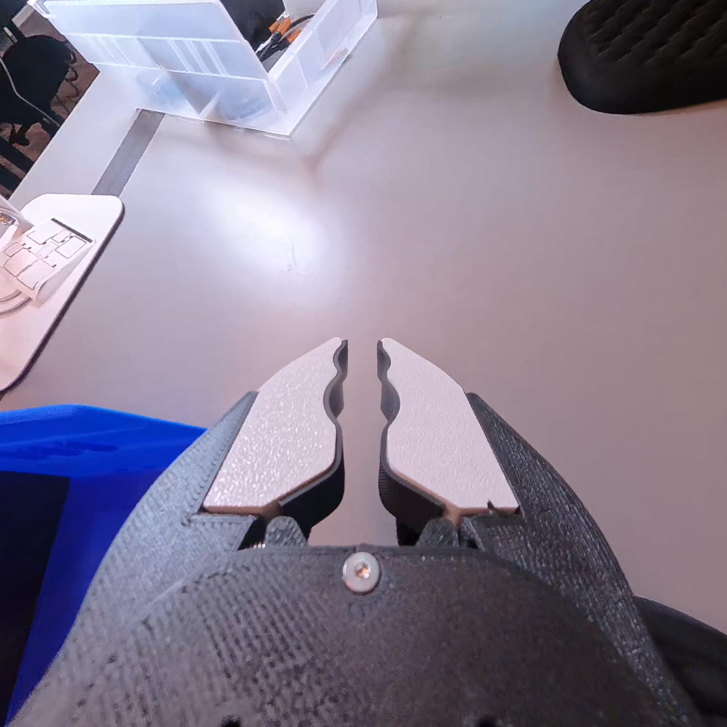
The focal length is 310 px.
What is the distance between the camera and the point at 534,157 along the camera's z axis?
0.749 ft

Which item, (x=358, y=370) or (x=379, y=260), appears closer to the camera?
(x=358, y=370)

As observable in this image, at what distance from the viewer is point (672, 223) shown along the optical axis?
0.616ft

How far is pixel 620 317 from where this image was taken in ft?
0.580

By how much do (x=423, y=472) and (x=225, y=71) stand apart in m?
0.365

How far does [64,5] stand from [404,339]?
443mm

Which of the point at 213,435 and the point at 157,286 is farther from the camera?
the point at 157,286

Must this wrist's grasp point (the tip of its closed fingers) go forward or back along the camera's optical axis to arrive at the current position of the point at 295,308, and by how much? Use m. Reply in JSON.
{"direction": "forward", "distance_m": 0.088}

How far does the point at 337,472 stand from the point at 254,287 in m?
0.214

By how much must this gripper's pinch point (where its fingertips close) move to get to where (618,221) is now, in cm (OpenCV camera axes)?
(16.4, -8.2, 5.2)

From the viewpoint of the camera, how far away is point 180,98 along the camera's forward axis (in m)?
0.332

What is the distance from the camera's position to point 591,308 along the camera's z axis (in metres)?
0.182

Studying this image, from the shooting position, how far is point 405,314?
0.209m

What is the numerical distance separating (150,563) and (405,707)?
0.046 m

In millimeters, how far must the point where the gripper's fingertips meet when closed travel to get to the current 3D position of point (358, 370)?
61

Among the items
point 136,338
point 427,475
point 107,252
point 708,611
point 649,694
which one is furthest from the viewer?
point 107,252

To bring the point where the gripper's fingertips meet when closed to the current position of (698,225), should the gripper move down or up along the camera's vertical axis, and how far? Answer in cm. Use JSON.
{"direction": "up", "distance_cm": 7.4}

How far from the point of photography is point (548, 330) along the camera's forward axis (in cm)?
18.4

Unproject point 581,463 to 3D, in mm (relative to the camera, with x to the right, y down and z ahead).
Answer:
(113, 52, 158)

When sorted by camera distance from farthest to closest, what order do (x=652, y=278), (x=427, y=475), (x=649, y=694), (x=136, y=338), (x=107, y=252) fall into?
(x=107, y=252) → (x=136, y=338) → (x=652, y=278) → (x=427, y=475) → (x=649, y=694)

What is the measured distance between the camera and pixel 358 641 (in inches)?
1.68

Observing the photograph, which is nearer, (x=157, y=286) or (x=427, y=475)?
(x=427, y=475)

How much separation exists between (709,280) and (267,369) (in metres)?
0.274

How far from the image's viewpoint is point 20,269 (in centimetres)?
30.7

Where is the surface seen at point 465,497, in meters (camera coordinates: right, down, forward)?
(0.022, 0.029, 0.065)

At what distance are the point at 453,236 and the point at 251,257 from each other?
0.166 meters

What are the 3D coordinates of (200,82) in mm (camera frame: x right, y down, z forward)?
(-156, -270, 293)
